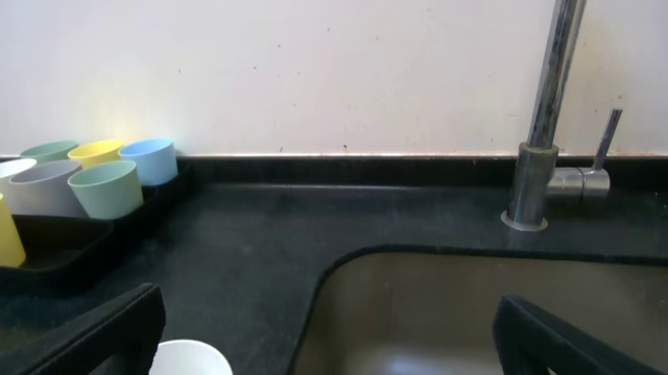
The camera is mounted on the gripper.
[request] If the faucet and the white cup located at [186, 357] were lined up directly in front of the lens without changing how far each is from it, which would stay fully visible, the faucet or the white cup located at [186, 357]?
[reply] The white cup
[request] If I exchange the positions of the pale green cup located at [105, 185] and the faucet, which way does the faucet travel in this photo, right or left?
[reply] Left
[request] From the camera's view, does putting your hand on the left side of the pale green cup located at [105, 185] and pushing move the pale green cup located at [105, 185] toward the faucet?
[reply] Yes
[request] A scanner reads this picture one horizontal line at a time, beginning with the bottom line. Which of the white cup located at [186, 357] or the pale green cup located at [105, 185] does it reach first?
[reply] The white cup
